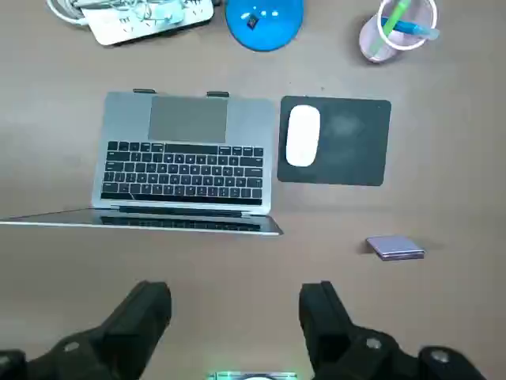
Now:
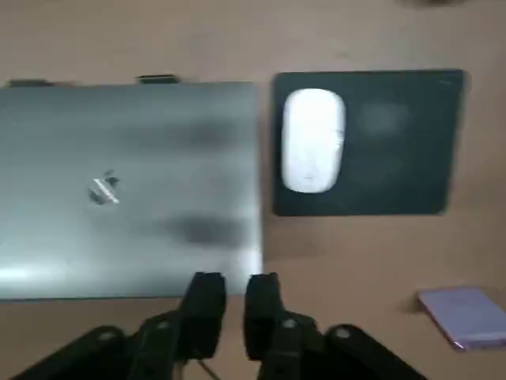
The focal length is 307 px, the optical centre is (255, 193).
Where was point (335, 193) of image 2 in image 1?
[314, 167]
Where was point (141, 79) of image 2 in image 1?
[208, 93]
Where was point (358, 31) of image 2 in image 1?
[330, 76]
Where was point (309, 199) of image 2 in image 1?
[299, 170]
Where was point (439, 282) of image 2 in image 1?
[380, 231]
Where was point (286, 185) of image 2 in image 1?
[287, 160]
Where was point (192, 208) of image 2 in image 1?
[233, 165]
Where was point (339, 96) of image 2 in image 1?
[319, 111]
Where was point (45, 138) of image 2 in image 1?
[152, 121]
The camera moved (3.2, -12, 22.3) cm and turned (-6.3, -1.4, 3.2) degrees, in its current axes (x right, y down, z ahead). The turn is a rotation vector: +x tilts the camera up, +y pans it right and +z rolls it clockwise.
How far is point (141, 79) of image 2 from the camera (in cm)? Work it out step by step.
Same point in image 1: (208, 93)
Lens distortion: small
Without the rotation = (208, 93) rotated by (6.3, 1.4, -3.2) degrees = (207, 57)
Shift in x = 207 - 141 = 66 px
Pixels from centre = 207 - 255 = -48 px
Depth = (focal length * move right - pixels from centre * move ahead) / shift = (307 * 3.2 - (-48) * 22.3) / 66 = (982.4 - (-1070.4)) / 66 = 2052.8 / 66 = 31.1 cm
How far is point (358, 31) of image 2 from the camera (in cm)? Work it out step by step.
Same point in image 1: (330, 76)
Lens distortion: small
Without the rotation = (330, 76) rotated by (6.3, 1.4, -3.2) degrees = (334, 30)
Shift in x = 334 - 358 = -24 px
Pixels from centre = 334 - 255 = 79 px
Depth = (focal length * move right - pixels from centre * move ahead) / shift = (307 * 3.2 - 79 * 22.3) / (-24) = (982.4 - 1761.7) / (-24) = -779.3 / (-24) = 32.5 cm
